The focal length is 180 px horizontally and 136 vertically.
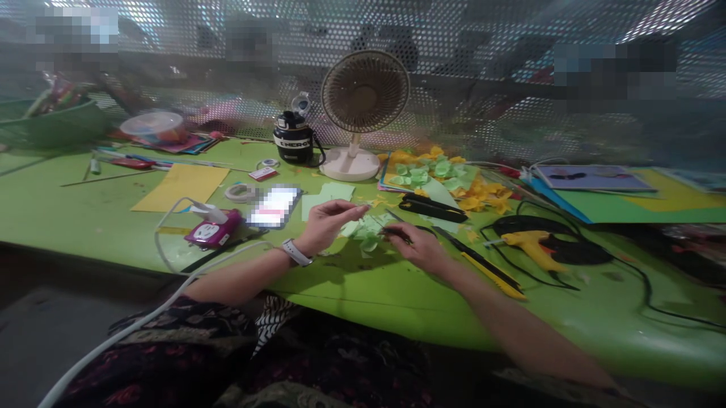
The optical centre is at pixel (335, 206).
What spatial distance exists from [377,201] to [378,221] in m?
0.08

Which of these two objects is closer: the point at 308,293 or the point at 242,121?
the point at 308,293

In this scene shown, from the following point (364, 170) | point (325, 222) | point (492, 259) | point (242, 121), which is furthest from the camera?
point (242, 121)

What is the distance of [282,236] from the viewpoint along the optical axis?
0.38 metres

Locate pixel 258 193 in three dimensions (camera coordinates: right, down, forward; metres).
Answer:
(-0.202, -0.044, 0.464)

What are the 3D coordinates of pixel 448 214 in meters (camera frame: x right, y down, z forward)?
(0.269, 0.027, 0.420)

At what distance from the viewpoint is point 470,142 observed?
0.68m

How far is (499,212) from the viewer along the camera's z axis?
0.46 m

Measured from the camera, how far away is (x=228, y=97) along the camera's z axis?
86.0 cm

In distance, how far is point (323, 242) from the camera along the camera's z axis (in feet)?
0.89

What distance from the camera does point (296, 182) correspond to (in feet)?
1.66

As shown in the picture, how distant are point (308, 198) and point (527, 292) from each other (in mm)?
494

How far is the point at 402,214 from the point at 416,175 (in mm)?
171

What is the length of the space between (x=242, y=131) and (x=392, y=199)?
677 mm

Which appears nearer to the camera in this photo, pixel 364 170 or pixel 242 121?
pixel 364 170

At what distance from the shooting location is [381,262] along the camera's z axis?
33.8cm

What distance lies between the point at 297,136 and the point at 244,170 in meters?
0.21

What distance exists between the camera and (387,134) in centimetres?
65.2

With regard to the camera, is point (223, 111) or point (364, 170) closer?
point (364, 170)

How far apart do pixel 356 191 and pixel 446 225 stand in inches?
9.54

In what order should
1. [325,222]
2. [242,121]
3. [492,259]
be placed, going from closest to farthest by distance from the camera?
[325,222], [492,259], [242,121]

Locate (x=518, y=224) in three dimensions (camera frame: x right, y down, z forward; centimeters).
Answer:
(44.7, 6.0, 43.0)

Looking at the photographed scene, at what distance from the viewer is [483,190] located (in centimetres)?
49.3
